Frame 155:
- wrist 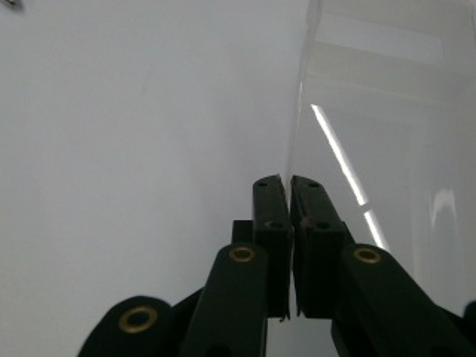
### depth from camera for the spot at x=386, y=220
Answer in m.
~0.148 metres

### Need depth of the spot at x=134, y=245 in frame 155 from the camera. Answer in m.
~0.135 metres

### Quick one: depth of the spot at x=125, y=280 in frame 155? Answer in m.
~0.129 metres

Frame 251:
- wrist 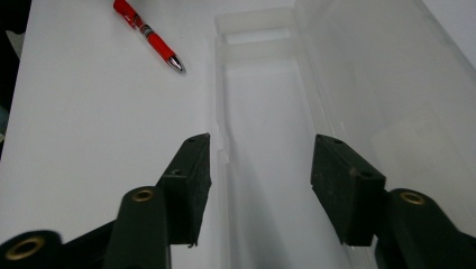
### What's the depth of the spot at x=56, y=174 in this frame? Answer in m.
~0.175 metres

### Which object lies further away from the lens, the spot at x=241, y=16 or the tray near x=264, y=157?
the spot at x=241, y=16

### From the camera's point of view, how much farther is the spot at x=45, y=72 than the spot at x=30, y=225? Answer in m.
~0.071 metres

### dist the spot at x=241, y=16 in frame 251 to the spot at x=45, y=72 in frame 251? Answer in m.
~0.195 metres

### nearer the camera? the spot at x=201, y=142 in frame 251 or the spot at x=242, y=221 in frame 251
the spot at x=201, y=142 in frame 251

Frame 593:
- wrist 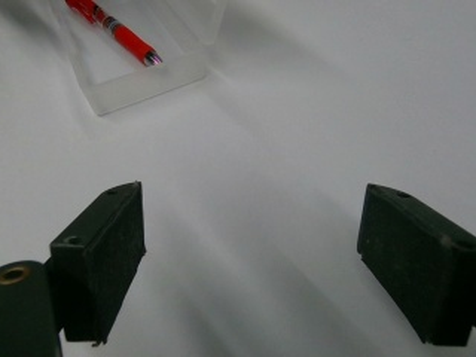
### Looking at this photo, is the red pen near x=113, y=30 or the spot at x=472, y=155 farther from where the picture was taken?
the red pen near x=113, y=30

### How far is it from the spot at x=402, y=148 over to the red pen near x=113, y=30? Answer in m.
~0.190 metres

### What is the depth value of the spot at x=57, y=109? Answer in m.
~0.183 metres

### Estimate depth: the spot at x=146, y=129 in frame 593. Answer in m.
~0.171 metres

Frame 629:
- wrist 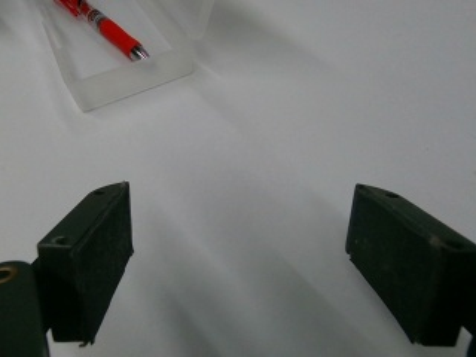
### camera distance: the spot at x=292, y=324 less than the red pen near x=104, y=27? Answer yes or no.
yes

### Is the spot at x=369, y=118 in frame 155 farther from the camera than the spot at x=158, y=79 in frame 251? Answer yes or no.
no

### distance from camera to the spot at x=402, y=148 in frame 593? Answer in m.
~0.162 metres

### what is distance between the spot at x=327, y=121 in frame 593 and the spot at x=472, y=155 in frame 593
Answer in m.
~0.068 metres

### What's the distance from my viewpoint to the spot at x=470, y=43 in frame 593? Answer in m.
~0.211 metres

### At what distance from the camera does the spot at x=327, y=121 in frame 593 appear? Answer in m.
~0.173 metres

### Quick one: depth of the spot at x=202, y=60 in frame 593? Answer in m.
~0.189 metres

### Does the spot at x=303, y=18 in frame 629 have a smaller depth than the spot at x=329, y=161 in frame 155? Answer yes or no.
no

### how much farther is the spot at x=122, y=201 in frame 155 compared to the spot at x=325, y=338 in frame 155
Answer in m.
~0.028 metres

